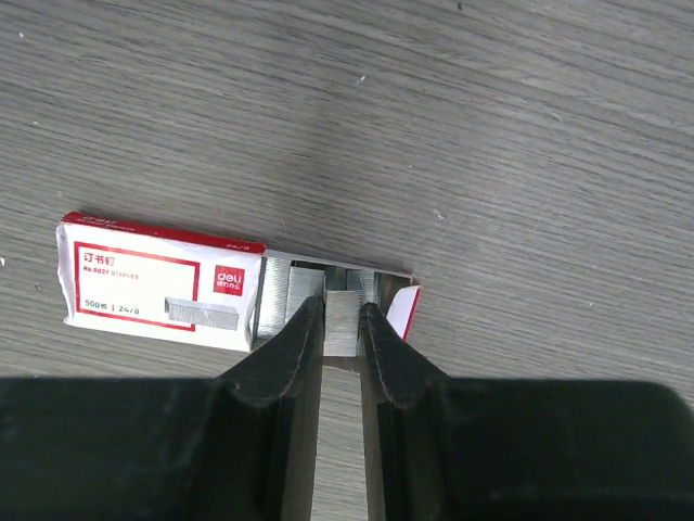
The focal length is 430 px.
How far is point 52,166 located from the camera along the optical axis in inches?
5.64

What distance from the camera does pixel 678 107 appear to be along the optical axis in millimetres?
140

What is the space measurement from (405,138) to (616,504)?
127mm

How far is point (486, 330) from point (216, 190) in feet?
0.373

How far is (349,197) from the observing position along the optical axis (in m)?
0.148

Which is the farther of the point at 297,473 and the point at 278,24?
the point at 278,24

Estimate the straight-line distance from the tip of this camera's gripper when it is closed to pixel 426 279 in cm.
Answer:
3.5

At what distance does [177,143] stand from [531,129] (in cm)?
11.9

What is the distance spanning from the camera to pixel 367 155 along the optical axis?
14.4 cm

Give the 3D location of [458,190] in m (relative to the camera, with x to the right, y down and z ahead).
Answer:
(0.038, -0.024, 0.148)

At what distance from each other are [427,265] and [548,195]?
49 millimetres

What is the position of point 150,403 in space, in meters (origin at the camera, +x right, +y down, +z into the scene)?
(-0.016, 0.011, 0.033)

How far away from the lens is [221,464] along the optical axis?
1.61 inches

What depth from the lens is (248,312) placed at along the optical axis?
5.86 inches

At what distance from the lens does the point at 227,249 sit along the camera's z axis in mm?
143

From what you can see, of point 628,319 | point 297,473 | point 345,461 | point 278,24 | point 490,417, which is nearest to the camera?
point 490,417

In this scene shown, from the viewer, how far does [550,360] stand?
171 millimetres

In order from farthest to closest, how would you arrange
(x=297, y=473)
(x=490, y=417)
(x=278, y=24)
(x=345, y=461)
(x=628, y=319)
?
(x=345, y=461)
(x=628, y=319)
(x=278, y=24)
(x=297, y=473)
(x=490, y=417)

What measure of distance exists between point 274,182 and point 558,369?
134 mm

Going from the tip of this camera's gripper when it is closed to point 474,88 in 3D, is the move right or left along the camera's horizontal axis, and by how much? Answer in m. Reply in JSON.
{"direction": "right", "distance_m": 0.044}

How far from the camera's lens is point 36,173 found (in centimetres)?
14.4

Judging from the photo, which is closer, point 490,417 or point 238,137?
point 490,417

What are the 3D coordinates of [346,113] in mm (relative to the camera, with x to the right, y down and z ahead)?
(-1, -48, 139)

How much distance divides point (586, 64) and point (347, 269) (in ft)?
0.339

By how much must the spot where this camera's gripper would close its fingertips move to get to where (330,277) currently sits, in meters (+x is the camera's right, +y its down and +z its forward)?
(-0.004, -0.012, 0.002)

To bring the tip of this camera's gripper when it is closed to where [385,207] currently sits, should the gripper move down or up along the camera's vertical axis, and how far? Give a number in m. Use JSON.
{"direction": "up", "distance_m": 0.036}
